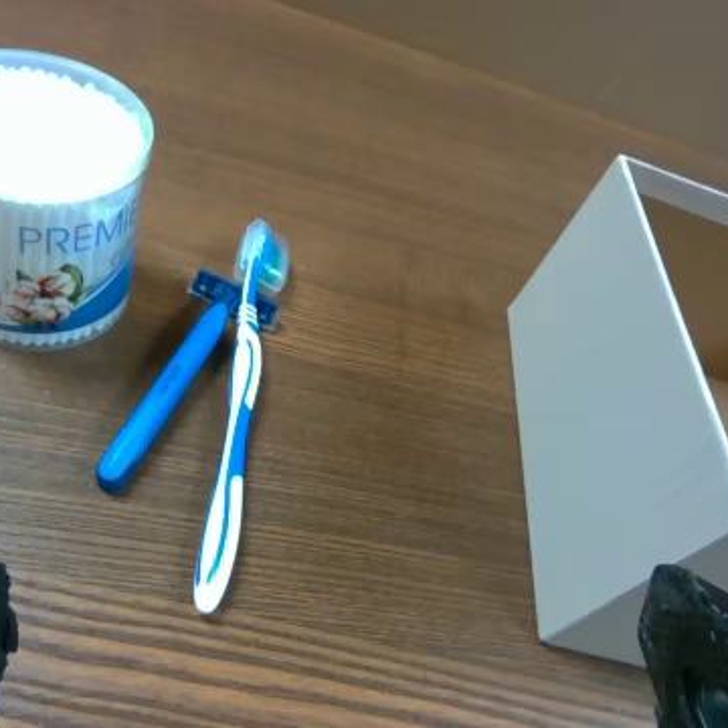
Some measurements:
1. Is the gripper going to be short of the toothbrush at (233, 437) even after moving 7.2 centimetres in the direction it points?
Yes
2. What's the horizontal offset of the toothbrush at (233, 437) from the tool tip in this view? No need to be exact. Don't use digits.
Left four centimetres
